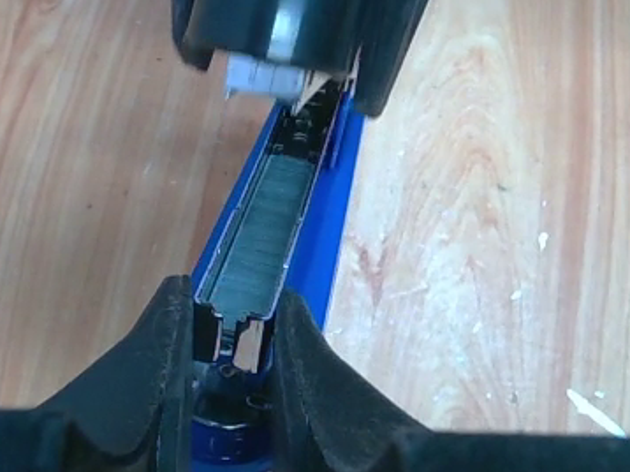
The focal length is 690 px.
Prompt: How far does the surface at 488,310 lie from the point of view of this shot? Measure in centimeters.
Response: 27.1

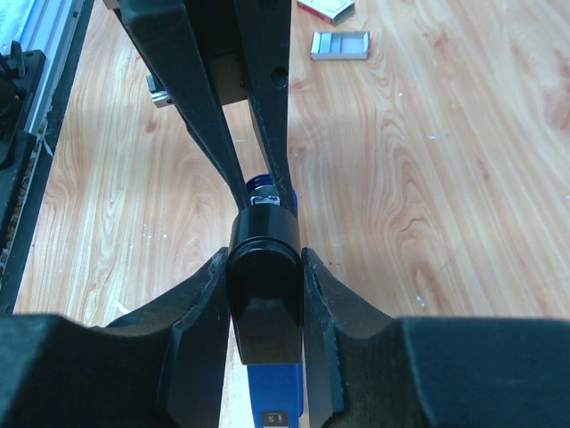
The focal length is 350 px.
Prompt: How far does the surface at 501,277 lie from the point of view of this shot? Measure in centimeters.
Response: 27.3

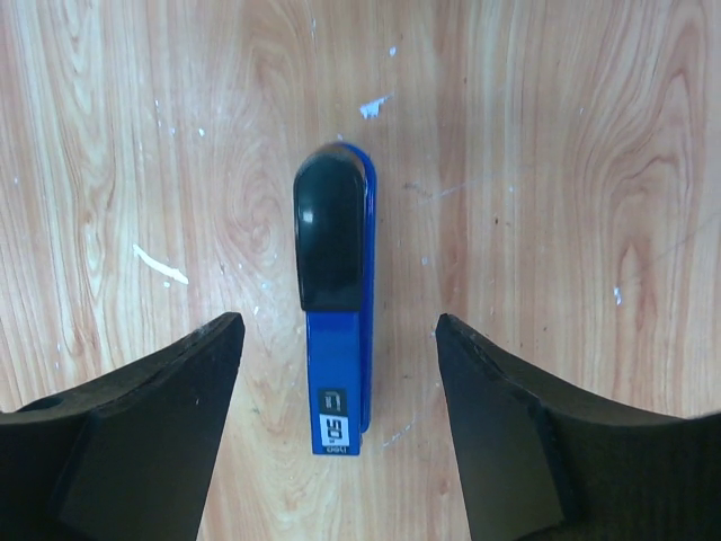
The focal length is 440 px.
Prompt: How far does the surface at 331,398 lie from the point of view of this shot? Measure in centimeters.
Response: 20.0

